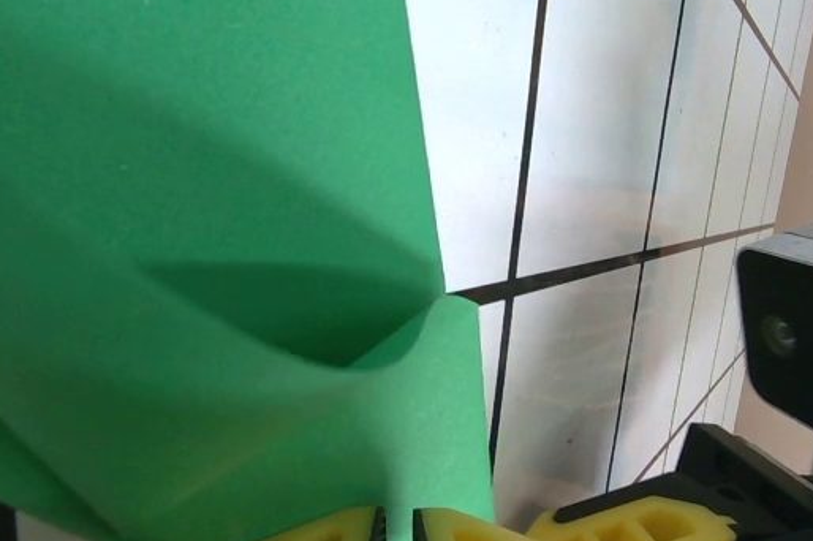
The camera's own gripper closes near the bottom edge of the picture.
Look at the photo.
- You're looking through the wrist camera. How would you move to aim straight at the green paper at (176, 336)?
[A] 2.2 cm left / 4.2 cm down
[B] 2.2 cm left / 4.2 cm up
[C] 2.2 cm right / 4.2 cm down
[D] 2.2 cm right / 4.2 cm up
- B
